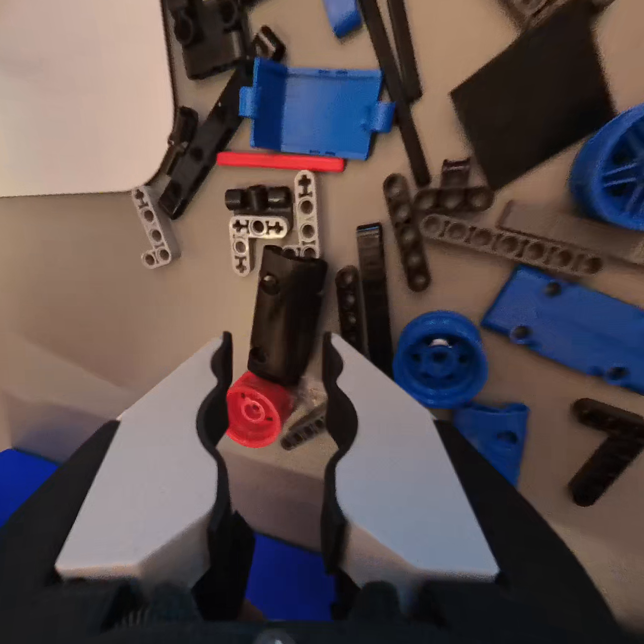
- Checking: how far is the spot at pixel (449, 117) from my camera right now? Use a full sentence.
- From the viewpoint of this photo, the spot at pixel (449, 117) is 13.8 cm away.
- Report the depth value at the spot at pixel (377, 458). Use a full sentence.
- The camera is separated from the spot at pixel (377, 458) by 8.1 cm.
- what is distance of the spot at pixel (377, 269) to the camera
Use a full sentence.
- In this image, the depth of the spot at pixel (377, 269) is roughly 14.7 cm.
